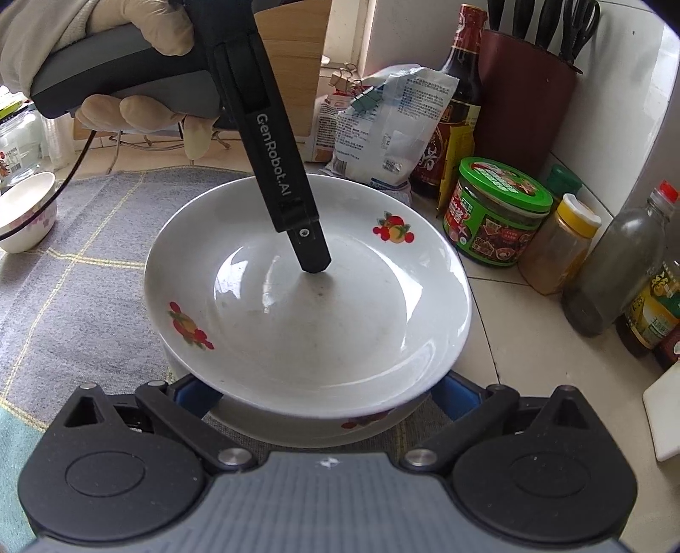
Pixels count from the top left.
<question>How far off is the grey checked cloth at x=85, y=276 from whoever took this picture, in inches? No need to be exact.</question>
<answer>approx. 9 inches</answer>
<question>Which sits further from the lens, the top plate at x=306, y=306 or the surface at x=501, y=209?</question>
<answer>the surface at x=501, y=209</answer>
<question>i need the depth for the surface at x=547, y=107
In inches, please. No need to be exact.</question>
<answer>approx. 10 inches</answer>
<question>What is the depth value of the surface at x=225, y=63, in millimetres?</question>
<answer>approx. 90 millimetres</answer>
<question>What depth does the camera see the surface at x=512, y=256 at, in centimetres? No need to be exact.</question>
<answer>approx. 28 centimetres</answer>
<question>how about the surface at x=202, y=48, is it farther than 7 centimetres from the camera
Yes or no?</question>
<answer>yes</answer>
